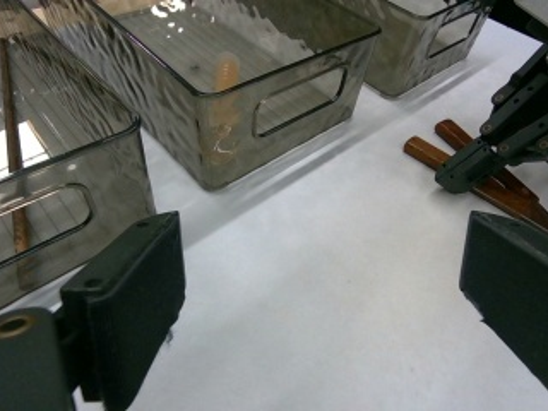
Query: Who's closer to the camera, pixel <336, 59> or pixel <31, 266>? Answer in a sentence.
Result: Of pixel <31, 266> and pixel <336, 59>, the one nearer the lens is pixel <31, 266>.
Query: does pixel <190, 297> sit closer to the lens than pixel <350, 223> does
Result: yes
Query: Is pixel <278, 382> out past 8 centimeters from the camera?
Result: yes
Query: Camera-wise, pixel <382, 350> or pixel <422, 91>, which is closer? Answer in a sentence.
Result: Of pixel <382, 350> and pixel <422, 91>, the lower depth value goes to pixel <382, 350>.
